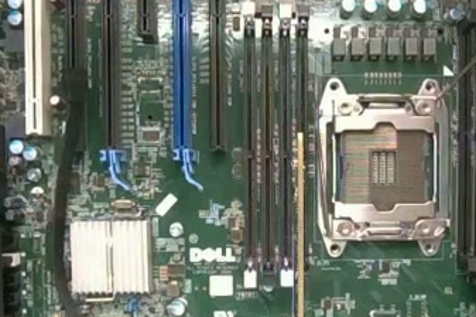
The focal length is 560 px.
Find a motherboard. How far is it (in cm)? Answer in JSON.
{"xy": [280, 77], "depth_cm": 32.3}
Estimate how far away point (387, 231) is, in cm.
32.4
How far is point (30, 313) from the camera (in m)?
0.33
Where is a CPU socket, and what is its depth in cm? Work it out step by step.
Position in the image: (383, 146)
Endpoints: (381, 93), (383, 239)
Size in the image = √((383 - 381)² + (239 - 93)²) = 146 px
True size ≈ 8.5 cm
Distance = focal length · true size / size in the image = 560 · 8.5 / 146 = 32.6 cm
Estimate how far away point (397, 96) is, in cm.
32.3
